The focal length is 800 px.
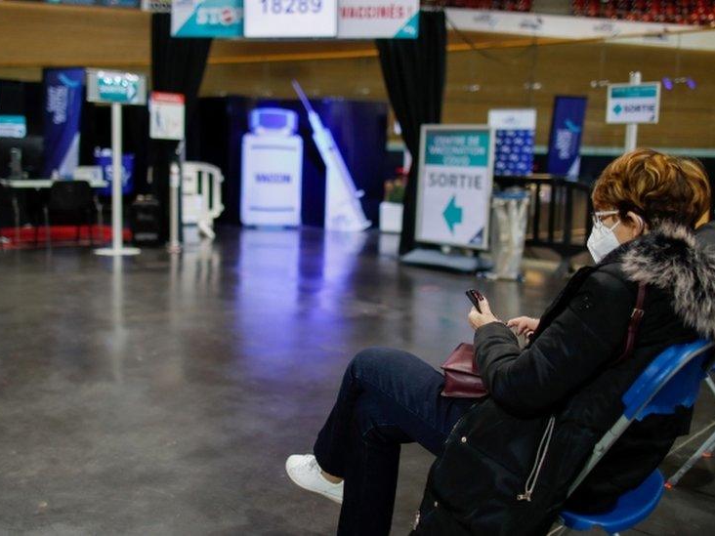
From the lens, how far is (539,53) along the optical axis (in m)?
11.3

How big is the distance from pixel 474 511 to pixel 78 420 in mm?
2239

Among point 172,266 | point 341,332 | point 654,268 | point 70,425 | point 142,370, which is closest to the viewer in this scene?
point 654,268

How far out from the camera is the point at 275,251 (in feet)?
30.3

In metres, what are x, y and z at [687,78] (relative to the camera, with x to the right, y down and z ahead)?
(4.17, -2.40, 10.10)

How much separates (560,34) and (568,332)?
1106 centimetres

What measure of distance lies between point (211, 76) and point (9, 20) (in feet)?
10.1

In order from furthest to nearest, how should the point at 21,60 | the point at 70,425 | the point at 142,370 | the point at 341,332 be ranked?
the point at 21,60
the point at 341,332
the point at 142,370
the point at 70,425

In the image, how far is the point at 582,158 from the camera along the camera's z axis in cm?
1159

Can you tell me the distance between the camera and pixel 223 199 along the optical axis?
40.7 feet

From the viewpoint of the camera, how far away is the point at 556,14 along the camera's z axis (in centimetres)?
1238

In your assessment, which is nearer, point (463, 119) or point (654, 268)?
point (654, 268)

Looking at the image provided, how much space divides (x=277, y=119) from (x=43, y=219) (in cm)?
359

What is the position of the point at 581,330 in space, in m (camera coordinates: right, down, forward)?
(0.44, 0.12, 1.57)

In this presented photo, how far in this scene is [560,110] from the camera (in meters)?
10.6

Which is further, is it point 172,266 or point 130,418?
point 172,266

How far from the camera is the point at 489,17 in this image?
39.7 ft

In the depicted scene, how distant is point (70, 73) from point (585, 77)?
712cm

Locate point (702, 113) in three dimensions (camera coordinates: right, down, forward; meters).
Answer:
(4.26, -1.90, 9.86)

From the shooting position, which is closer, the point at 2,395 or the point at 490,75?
the point at 2,395

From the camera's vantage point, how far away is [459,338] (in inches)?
201

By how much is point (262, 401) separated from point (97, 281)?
364cm

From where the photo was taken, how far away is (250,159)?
1178 centimetres
